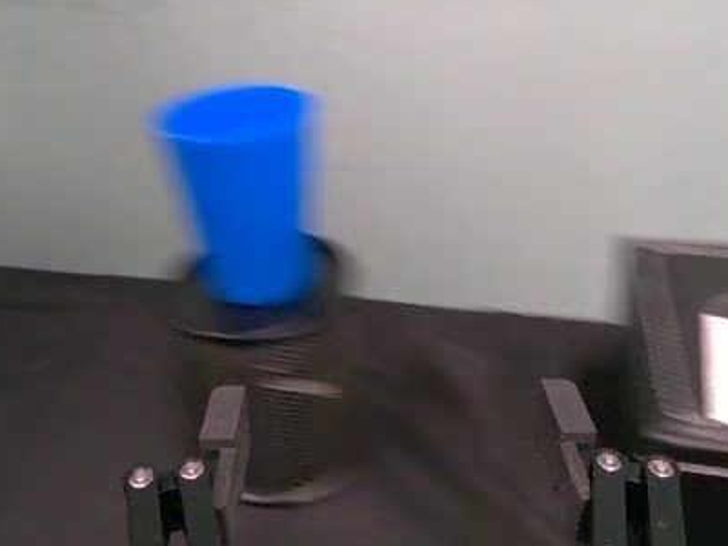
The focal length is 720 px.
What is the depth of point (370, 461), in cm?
34.5
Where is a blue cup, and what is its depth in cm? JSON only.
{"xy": [230, 171], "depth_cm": 27.0}
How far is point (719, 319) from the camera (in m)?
0.28
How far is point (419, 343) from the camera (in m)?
0.42
